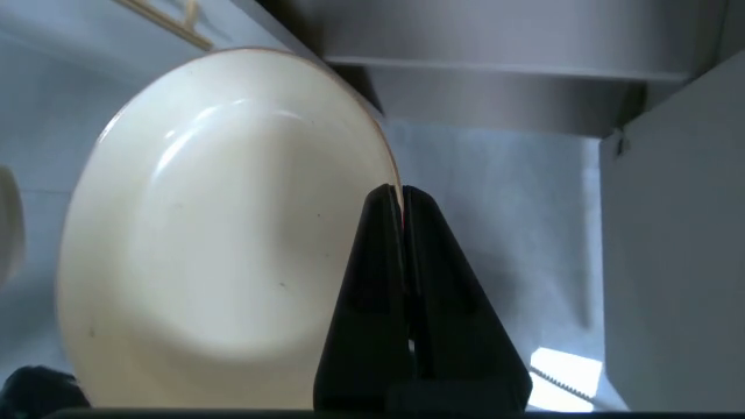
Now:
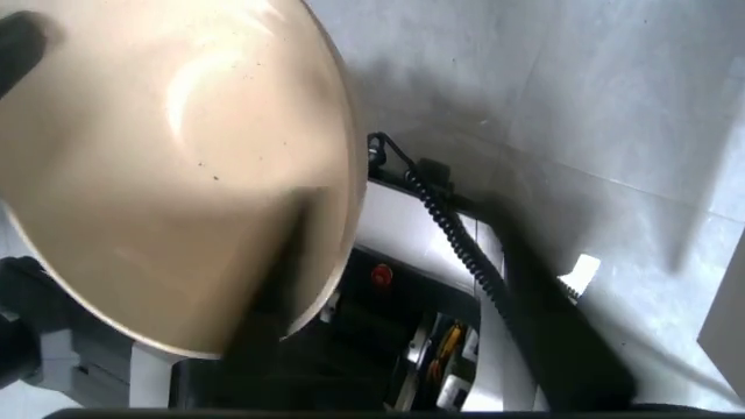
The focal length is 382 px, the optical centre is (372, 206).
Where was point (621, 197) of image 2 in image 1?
[530, 272]
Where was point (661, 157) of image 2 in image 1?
[548, 239]
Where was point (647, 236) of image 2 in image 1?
[558, 301]
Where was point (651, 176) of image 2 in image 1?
[546, 253]
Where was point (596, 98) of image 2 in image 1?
[493, 203]
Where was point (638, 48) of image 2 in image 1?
[510, 168]
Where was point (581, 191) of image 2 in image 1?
[500, 271]
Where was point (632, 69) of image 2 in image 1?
[511, 181]
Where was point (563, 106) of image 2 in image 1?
[473, 211]
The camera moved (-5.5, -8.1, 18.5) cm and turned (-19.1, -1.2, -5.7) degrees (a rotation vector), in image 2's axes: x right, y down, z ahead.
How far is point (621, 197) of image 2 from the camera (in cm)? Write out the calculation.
Same point in image 1: (530, 272)
Lens distortion: small
Corrected for the turn = (530, 272) rotated by (19.1, 1.2, 5.7) degrees = (537, 160)
Shift in x = 537 - 621 = -84 px
Pixels from centre = 537 - 372 = 165 px
Depth = (focal length * move right - pixels from centre * move ahead) / shift = (382 * (-5.5) - 165 * 18.5) / (-84) = (-2101 - 3052.5) / (-84) = -5153.5 / (-84) = 61.4 cm
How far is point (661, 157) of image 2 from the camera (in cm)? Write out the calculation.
Same point in image 1: (548, 239)
Lens distortion: small
Corrected for the turn = (548, 239) rotated by (19.1, 1.2, 5.7) degrees = (564, 128)
Shift in x = 564 - 661 = -97 px
Pixels from centre = 564 - 372 = 192 px
Depth = (focal length * move right - pixels from centre * move ahead) / shift = (382 * (-5.5) - 192 * 18.5) / (-97) = (-2101 - 3552) / (-97) = -5653 / (-97) = 58.3 cm
